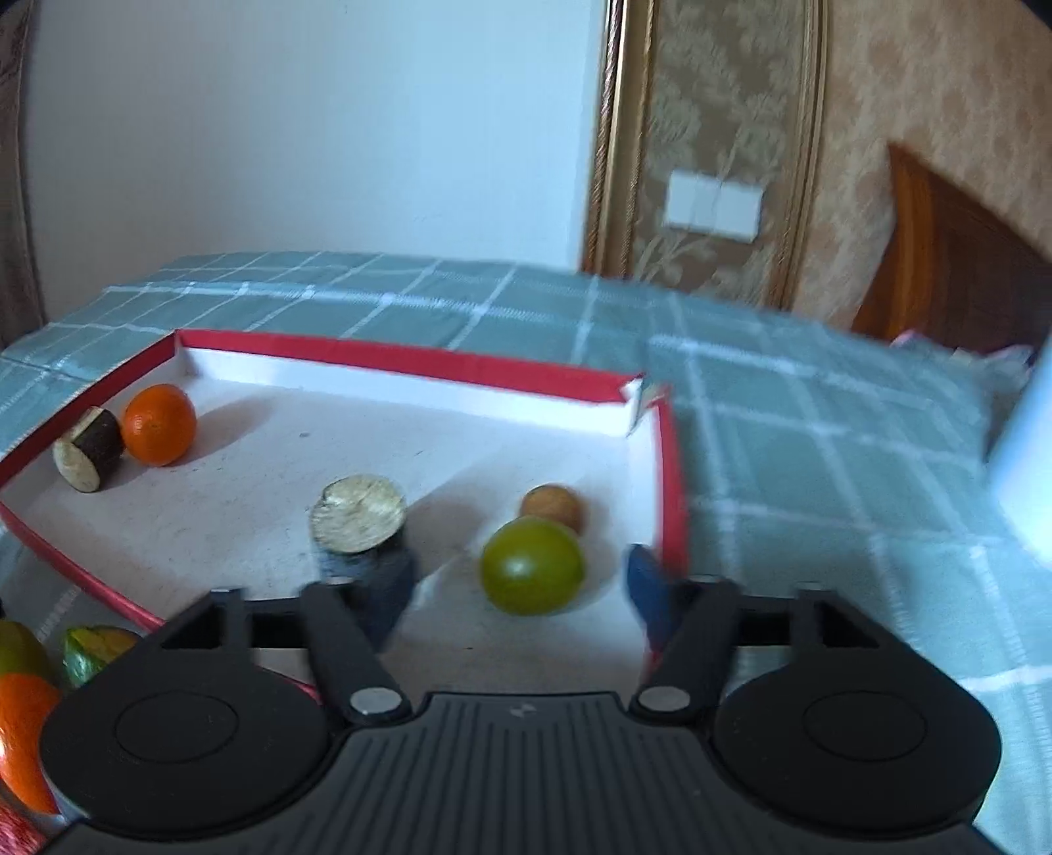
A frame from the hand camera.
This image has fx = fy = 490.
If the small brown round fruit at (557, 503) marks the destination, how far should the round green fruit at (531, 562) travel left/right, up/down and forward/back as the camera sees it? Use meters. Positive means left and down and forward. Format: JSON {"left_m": -0.010, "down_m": -0.014, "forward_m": 0.034}
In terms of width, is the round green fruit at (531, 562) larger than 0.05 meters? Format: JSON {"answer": false}
